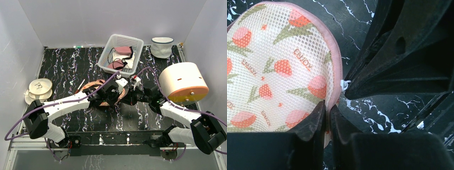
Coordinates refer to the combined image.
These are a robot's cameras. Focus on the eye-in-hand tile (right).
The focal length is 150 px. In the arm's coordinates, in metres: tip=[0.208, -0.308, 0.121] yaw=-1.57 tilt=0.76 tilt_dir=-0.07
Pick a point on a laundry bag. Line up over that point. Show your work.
Laundry bag: at (263, 67)
Spot straight below the gripper: (324, 90)
Gap right in the picture ≈ -0.067 m
Gap up in the picture ≈ 0.037 m
Picture right, in the arm's axes = (cos(yaw), sin(yaw)) = (cos(-1.57), sin(-1.57)) = (0.001, -1.000)
Picture up, in the arm's axes = (-sin(yaw), cos(yaw)) = (1.000, 0.001)
Move = gap right * picture right + gap up * picture up = -0.067 * (0.001, -1.000) + 0.037 * (1.000, 0.001) = (0.037, 0.067) m
Target = tip + move = (0.208, -0.308) + (0.037, 0.067) = (0.245, -0.241) m
Distance to move = sqrt(0.037^2 + 0.067^2) = 0.077 m
Already lined up (within 0.02 m)? 0.077 >= 0.02, so no
